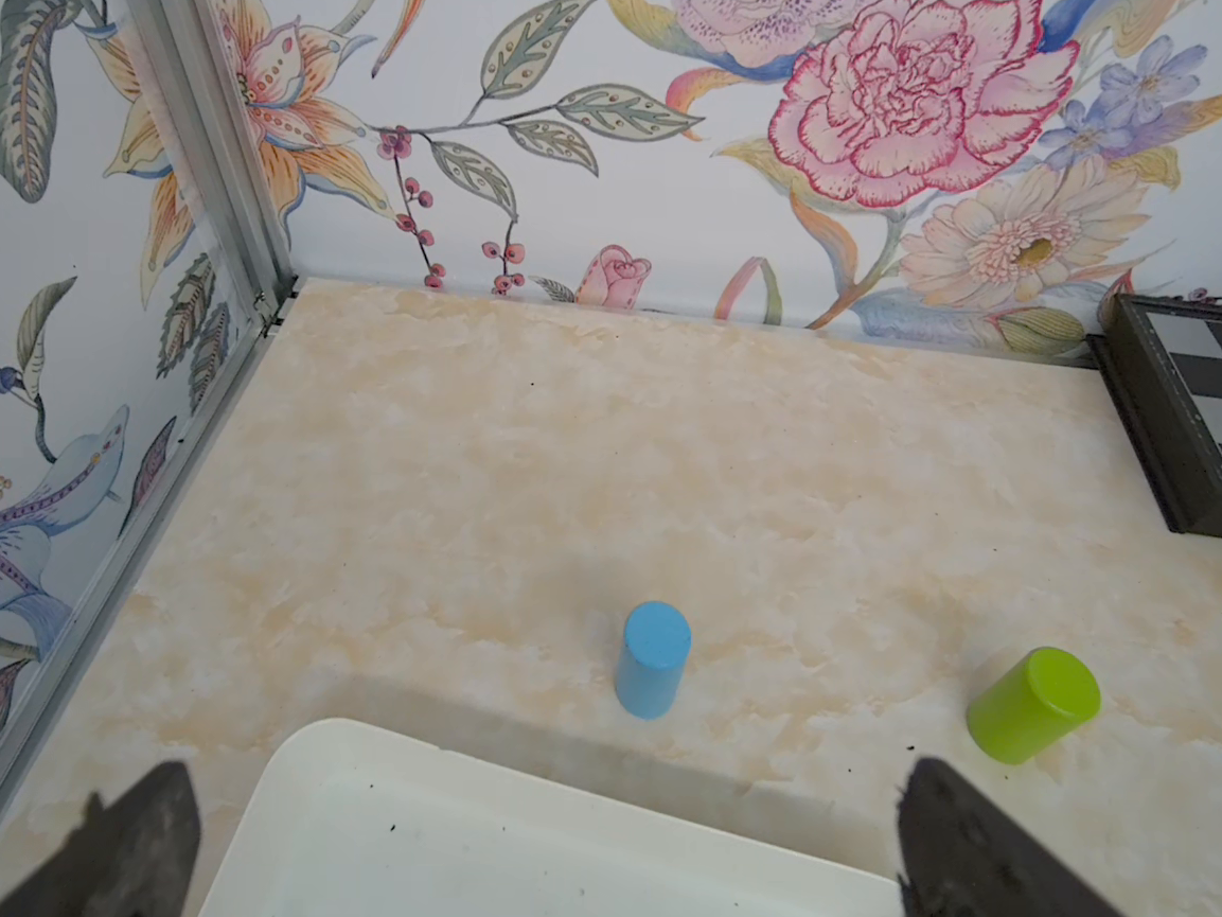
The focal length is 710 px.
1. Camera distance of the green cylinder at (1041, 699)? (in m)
0.297 metres
